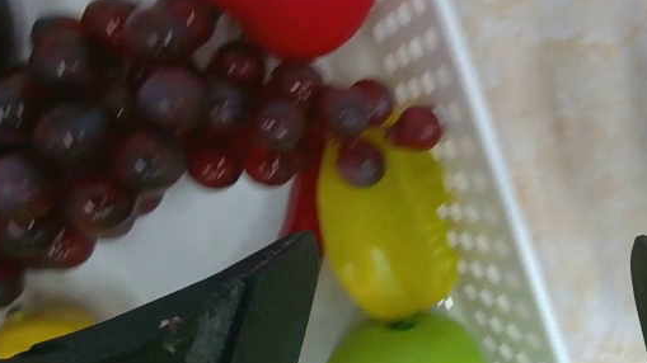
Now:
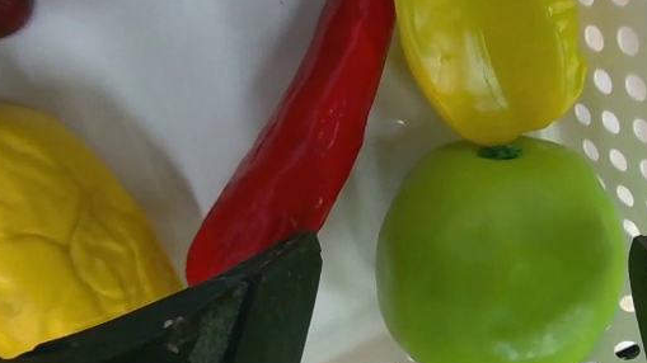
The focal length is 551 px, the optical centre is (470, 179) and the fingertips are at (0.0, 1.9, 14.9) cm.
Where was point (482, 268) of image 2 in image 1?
out of view
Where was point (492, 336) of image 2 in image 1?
out of view
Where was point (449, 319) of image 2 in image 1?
out of view
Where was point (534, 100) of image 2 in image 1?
[419, 287]
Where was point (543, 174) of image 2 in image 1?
[427, 339]
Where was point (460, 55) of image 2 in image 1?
[367, 260]
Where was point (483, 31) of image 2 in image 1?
[381, 244]
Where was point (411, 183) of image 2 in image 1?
[337, 350]
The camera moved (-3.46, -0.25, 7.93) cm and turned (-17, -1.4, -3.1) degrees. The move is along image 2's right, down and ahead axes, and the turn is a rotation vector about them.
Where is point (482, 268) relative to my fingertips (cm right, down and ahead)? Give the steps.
In image 1: out of view, so can't triangulate
Estimated depth ~ 14.5 cm
Right of the camera = (x - centre x) * depth / focal length = (482 - 470) * 14.5 / 551 = 0.3 cm
Down from the camera = (y - centre y) * depth / focal length = (268 - 179) * 14.5 / 551 = 2.3 cm
From the fingertips = (right, down, depth) - fingertips = (0.3, 2.3, 14.5) - (0.0, 1.9, 14.9) = (0.3, 0.4, -0.4) cm
Between the fingers? yes
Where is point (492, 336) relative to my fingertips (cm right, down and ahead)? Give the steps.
In image 1: out of view, so can't triangulate
Estimated depth ~ 14.4 cm
Right of the camera = (x - centre x) * depth / focal length = (492 - 470) * 14.4 / 551 = 0.6 cm
Down from the camera = (y - centre y) * depth / focal length = (336 - 179) * 14.4 / 551 = 4.1 cm
From the fingertips = (right, down, depth) - fingertips = (0.6, 4.1, 14.4) - (0.0, 1.9, 14.9) = (0.6, 2.2, -0.5) cm
Between the fingers? maybe
